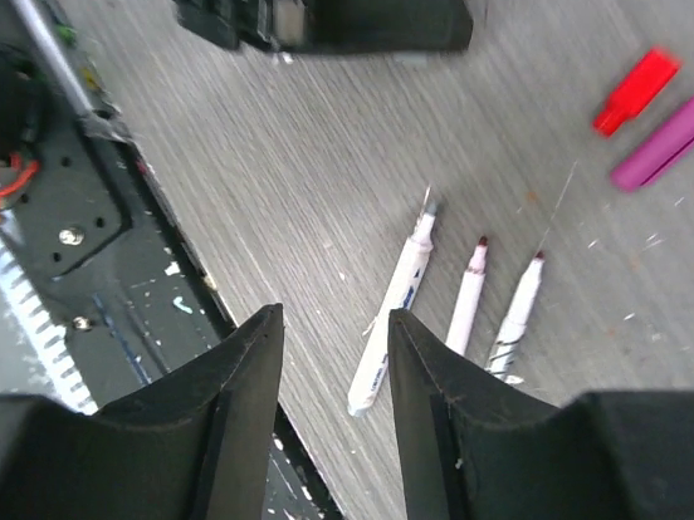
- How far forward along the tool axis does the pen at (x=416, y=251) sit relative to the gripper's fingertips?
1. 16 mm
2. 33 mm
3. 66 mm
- 3
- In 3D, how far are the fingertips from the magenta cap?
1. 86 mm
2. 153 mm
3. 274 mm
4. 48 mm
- 2
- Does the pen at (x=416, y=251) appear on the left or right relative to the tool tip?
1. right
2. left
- 1
